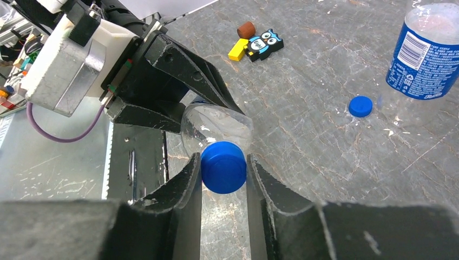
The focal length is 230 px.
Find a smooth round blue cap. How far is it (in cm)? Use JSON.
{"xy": [360, 105], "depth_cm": 33.1}
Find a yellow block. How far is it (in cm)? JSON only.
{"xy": [236, 53], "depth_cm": 47.0}
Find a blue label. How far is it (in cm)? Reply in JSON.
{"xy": [423, 73], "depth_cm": 22.8}
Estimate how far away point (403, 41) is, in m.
0.228
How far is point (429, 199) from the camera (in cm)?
26.1
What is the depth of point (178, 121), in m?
0.221
